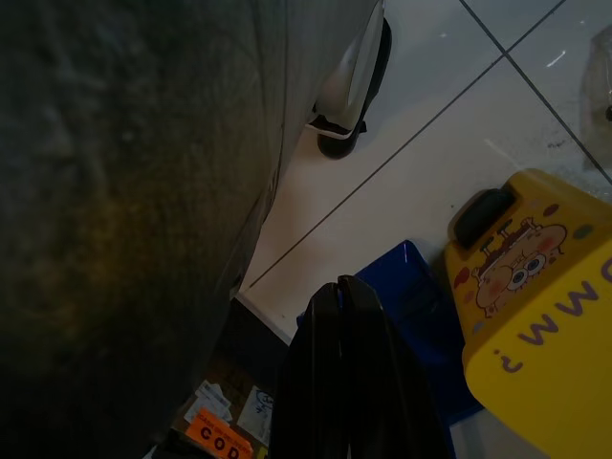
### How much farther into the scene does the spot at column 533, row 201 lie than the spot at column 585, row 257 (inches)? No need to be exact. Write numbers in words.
Six inches.

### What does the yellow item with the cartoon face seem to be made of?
It seems to be made of plastic.

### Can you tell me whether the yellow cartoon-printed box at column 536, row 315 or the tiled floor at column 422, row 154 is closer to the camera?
The yellow cartoon-printed box.

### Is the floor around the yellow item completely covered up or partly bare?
Partly bare

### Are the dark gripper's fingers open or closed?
The gripper looks closed, with its fingertips together.

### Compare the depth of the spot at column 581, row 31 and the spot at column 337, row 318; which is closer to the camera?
The spot at column 337, row 318.

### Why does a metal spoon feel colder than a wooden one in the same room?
Metal conducts heat away from your hand faster than wood does.

